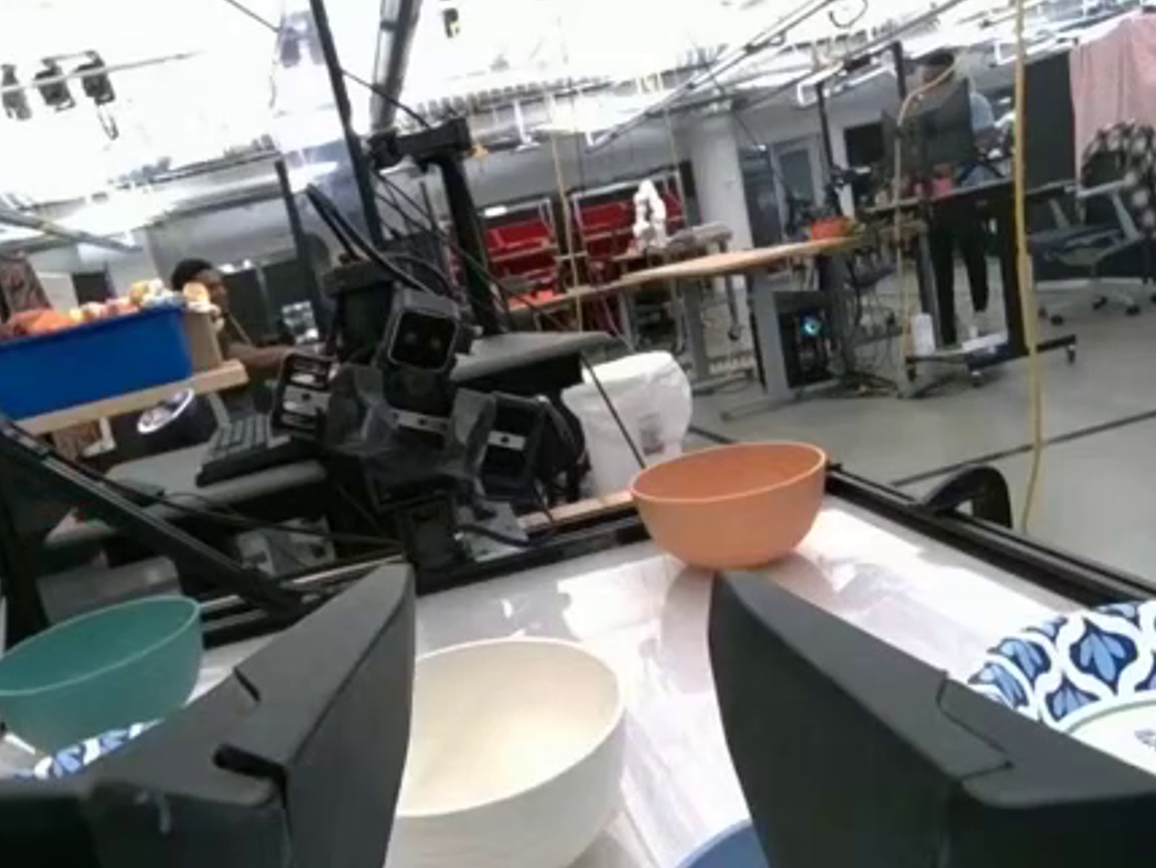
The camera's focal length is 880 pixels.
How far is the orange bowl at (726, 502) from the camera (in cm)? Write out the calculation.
Actual span ≈ 12.9 cm
Edges: (637, 505), (820, 505)
Apparent span = 820 - 637 = 183 px
Distance from the camera = focal length · actual span / apparent span = 880 · 12.9 / 183 = 62.0 cm
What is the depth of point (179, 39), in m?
3.997
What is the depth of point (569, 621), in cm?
60.6
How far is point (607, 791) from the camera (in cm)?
35.8
